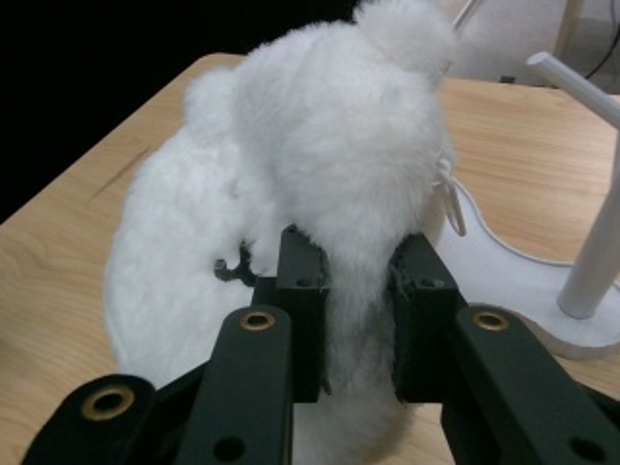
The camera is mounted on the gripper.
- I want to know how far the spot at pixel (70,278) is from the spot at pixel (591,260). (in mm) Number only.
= 378
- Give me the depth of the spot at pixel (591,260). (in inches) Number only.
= 8.1
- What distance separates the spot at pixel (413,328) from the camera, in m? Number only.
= 0.072
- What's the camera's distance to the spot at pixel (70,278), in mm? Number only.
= 360
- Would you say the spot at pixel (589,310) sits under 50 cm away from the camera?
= yes
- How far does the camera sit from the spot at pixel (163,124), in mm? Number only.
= 492
